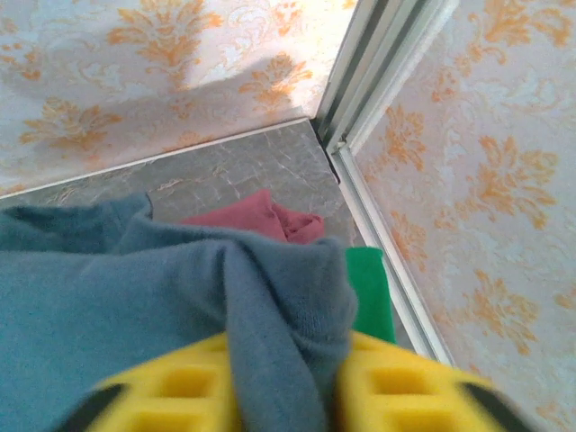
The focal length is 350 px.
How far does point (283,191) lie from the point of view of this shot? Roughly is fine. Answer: 27 centimetres
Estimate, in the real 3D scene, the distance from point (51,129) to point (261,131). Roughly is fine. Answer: 15 centimetres
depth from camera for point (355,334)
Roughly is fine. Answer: 9 centimetres
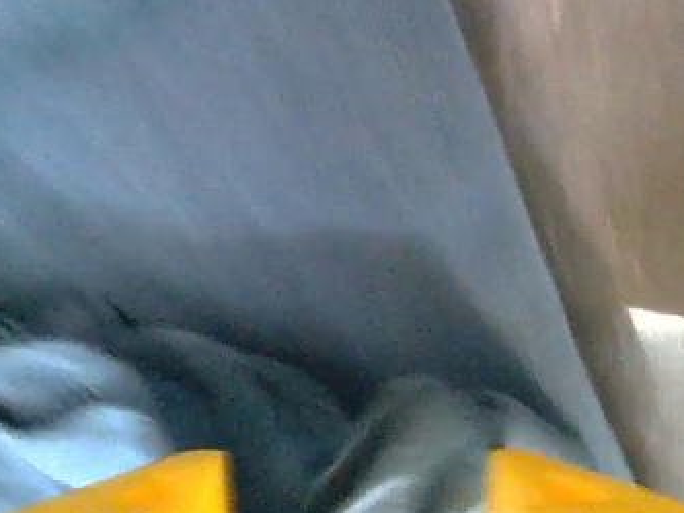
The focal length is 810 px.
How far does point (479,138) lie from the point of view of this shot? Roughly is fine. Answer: 9 centimetres
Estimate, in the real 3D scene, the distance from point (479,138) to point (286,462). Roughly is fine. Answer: 6 centimetres
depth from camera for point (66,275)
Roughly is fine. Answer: 15 centimetres
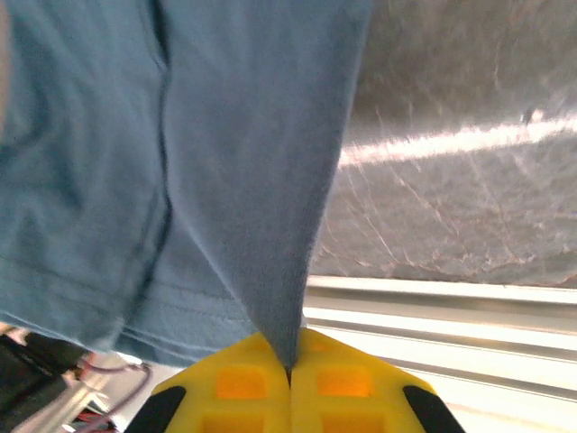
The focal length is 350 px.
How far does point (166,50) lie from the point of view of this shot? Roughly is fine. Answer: 16 centimetres
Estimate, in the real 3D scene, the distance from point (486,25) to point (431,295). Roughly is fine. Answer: 12 centimetres
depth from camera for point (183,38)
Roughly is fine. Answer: 15 centimetres
